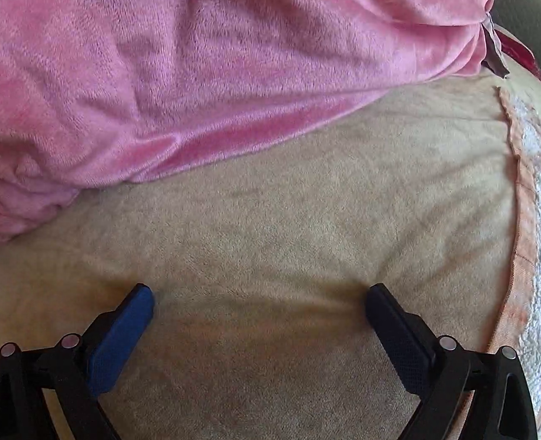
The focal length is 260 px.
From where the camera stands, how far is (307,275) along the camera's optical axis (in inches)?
4.21

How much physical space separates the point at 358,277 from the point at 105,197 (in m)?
0.15

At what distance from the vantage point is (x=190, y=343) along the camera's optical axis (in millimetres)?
93

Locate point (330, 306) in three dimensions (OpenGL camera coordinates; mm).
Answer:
(25, -35, -100)

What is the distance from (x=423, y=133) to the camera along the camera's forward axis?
161mm

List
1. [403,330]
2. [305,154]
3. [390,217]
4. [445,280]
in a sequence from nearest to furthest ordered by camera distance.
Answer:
[403,330], [445,280], [390,217], [305,154]

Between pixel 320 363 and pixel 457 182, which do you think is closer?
pixel 320 363

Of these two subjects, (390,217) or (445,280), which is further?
(390,217)

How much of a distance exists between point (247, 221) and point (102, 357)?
0.09m

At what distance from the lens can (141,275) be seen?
0.11m

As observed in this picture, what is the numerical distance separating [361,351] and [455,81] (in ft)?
1.14

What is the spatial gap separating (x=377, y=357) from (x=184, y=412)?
3.12 inches

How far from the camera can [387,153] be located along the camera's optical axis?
0.15m

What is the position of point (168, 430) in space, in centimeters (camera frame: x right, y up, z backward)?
(-3.9, -8.4, -7.1)

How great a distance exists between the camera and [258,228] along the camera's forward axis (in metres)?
0.12

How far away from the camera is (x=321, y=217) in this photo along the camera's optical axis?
0.12 meters

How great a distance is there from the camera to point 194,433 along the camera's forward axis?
0.232 ft

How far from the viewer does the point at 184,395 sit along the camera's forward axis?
0.264ft

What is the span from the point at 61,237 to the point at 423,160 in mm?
235

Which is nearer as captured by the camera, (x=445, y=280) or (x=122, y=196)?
(x=445, y=280)

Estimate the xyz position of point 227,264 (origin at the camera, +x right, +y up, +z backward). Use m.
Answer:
(-0.019, -0.019, -0.110)

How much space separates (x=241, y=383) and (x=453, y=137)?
217mm

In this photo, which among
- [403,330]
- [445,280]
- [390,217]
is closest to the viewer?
[403,330]
